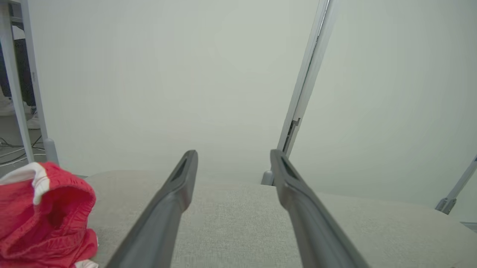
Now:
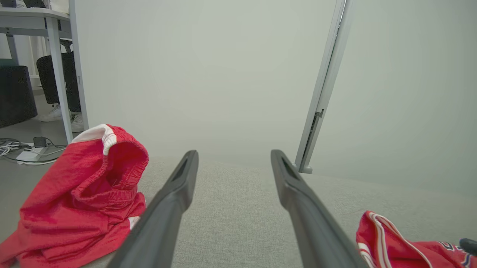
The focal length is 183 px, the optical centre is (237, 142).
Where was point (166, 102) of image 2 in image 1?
[134, 104]
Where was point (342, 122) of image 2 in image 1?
[318, 130]
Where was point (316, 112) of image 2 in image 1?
[293, 120]
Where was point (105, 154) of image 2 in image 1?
[35, 203]
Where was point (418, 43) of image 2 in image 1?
[393, 56]
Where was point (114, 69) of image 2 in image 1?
[73, 65]
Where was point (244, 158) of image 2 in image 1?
[220, 164]
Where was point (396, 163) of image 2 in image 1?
[367, 169]
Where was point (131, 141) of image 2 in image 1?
[70, 184]
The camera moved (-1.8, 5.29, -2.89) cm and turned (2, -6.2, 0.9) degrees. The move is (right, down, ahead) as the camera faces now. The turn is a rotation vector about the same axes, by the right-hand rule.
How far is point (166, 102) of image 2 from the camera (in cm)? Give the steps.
In image 1: (134, 104)
Lens distortion: small
With the camera's turn undone = (134, 104) rotated by (-2, 6.2, -0.9) degrees = (159, 114)
Disparity in y = 114 − 102 = 12 px
Pixels from centre = 114 − 142 = -28 px
Depth = (focal length × move down − pixels from centre × move ahead) / disparity = (183 × 5.29 − (-28) × (-2.89)) / 12 = (968.07 − 80.92) / 12 = 887.15 / 12 = 73.9 cm
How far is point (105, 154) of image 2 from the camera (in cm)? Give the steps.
In image 1: (35, 203)
Lens distortion: too large to triangulate
Estimated depth ≈ 20.9 cm
